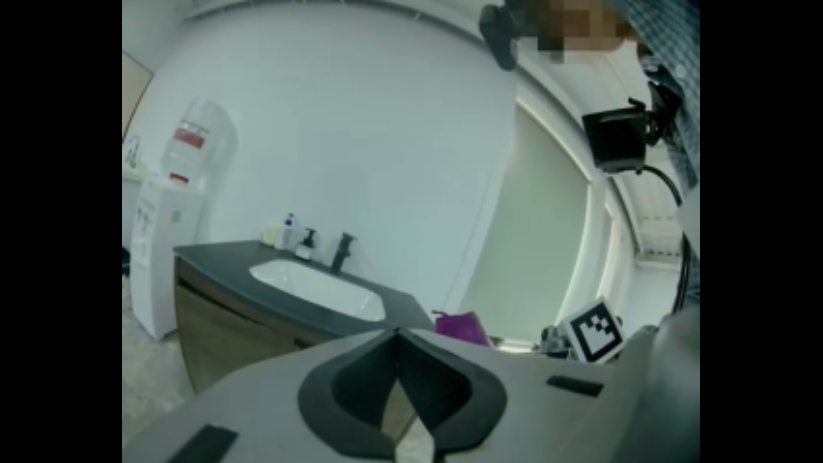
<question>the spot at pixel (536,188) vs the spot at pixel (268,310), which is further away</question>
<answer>the spot at pixel (536,188)</answer>
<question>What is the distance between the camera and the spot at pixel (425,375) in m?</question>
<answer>0.070 m</answer>
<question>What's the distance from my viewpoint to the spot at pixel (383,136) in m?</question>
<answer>0.819 m</answer>
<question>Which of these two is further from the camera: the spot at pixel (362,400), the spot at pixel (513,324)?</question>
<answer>the spot at pixel (513,324)</answer>
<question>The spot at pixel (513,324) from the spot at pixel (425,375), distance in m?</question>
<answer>1.649 m</answer>
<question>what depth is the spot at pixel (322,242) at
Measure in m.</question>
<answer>0.738 m</answer>
